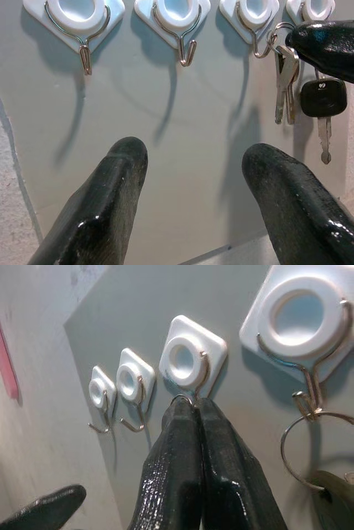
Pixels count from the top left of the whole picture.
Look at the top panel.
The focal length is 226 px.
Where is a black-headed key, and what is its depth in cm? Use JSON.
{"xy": [323, 100], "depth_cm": 19.7}
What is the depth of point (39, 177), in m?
0.142
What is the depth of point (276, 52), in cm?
16.1
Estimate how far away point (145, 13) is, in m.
0.144
